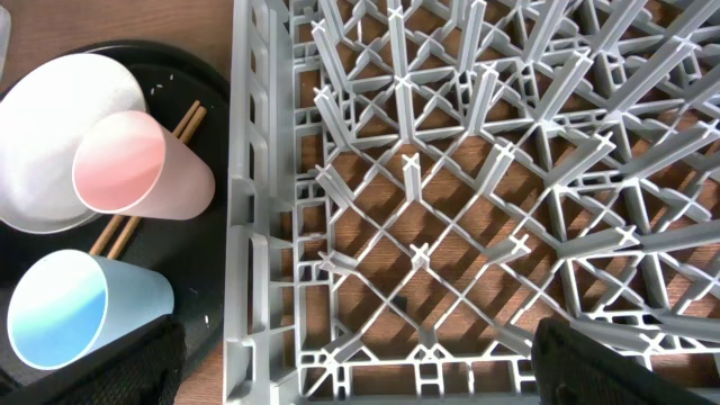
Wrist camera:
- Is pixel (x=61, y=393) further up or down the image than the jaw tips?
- down
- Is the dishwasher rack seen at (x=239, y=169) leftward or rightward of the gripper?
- left
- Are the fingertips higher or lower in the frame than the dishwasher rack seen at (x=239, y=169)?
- lower
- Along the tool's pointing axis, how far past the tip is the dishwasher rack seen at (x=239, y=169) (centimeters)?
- about 14.2 cm
